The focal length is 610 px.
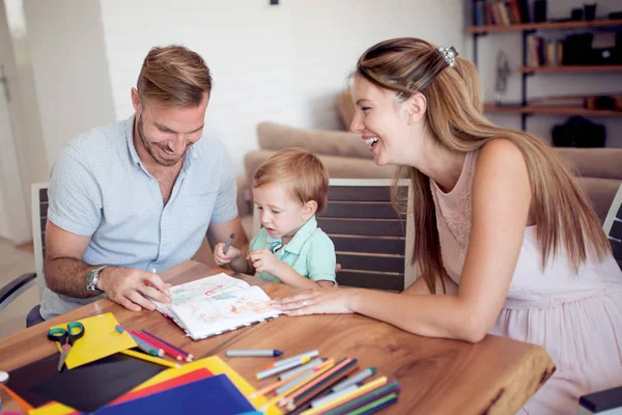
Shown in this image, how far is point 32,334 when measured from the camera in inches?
50.9

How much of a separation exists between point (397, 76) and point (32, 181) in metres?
3.97

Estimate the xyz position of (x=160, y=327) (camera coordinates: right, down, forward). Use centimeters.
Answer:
(-32, 26, 130)

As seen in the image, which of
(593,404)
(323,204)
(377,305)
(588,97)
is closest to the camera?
(593,404)

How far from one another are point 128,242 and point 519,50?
18.1 feet

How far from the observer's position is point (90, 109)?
3426 mm

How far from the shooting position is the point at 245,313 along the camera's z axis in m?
1.32

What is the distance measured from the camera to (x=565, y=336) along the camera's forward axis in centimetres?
142

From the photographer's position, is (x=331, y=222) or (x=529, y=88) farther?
(x=529, y=88)

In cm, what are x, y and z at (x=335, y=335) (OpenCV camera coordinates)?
(5, 25, 121)

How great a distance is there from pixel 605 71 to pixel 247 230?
408 centimetres

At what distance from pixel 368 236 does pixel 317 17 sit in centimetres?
287

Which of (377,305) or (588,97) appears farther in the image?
(588,97)

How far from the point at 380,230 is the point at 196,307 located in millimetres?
891

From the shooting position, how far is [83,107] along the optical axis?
3.46m

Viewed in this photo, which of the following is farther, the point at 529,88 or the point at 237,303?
the point at 529,88

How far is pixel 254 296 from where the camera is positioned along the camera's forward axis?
4.65 feet

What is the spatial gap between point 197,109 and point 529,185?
0.92m

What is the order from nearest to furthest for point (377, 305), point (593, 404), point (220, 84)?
1. point (593, 404)
2. point (377, 305)
3. point (220, 84)

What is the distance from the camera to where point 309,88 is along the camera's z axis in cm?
450

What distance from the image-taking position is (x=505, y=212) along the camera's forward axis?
4.13ft

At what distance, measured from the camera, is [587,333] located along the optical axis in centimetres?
141

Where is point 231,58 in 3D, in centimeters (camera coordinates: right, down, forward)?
(-49, -92, 376)
